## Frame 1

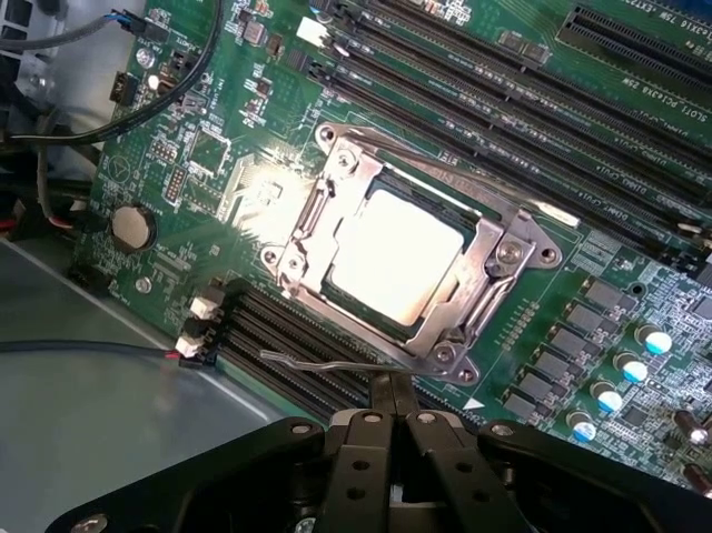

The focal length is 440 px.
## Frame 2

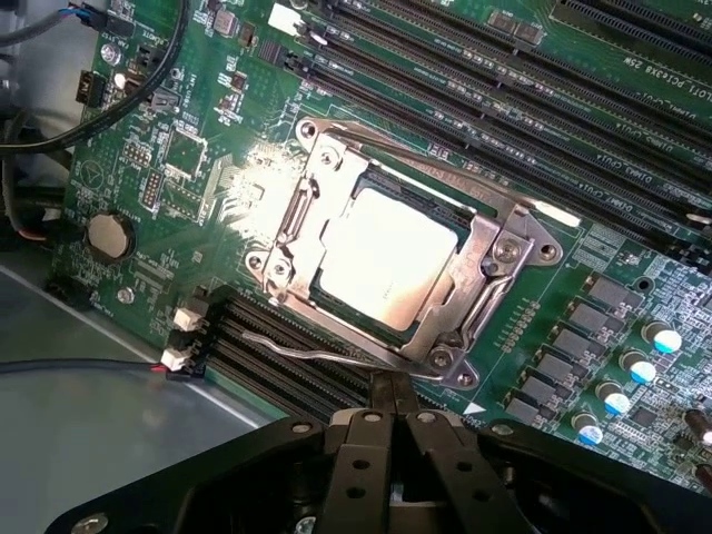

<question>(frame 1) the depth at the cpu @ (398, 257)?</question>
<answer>16.5 centimetres</answer>
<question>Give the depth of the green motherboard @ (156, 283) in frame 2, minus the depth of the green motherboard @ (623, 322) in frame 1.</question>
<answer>4.0 centimetres</answer>
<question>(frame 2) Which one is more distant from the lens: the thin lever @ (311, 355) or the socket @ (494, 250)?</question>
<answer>the thin lever</answer>
